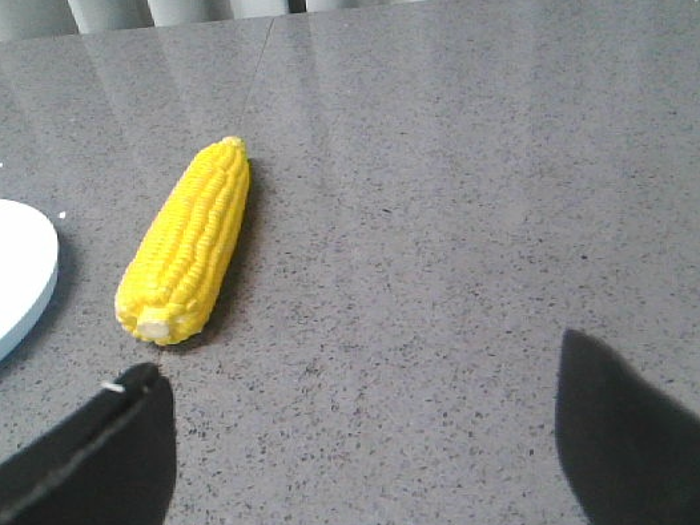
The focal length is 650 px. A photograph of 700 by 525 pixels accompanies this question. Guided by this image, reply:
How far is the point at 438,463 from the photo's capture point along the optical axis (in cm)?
29.3

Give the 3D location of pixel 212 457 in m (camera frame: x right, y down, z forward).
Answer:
(-0.063, 0.090, 0.309)

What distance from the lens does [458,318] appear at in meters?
0.353

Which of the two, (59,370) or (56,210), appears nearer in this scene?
(59,370)

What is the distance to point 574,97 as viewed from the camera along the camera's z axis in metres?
0.504

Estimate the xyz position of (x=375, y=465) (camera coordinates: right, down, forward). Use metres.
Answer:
(0.012, 0.090, 0.297)

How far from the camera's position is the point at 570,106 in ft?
1.624

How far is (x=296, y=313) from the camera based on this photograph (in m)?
0.371

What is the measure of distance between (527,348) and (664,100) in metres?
0.268

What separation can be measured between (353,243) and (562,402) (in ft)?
0.960

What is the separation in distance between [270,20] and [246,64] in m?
0.103

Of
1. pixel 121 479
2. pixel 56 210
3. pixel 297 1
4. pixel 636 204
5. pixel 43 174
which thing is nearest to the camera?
pixel 121 479

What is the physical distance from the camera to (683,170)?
1.385ft

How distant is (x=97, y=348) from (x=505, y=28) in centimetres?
46.0

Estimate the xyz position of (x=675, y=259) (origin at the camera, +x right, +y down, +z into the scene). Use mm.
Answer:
(181, -2, 366)

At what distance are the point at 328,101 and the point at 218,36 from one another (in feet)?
0.655

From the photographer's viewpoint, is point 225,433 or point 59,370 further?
point 59,370

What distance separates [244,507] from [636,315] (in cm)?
21.4

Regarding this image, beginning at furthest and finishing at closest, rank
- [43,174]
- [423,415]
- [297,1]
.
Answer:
1. [297,1]
2. [43,174]
3. [423,415]

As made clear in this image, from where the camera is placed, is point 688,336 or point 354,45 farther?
point 354,45

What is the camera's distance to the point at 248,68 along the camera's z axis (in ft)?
2.002

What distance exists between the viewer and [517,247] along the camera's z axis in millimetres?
387

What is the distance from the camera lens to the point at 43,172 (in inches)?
20.23
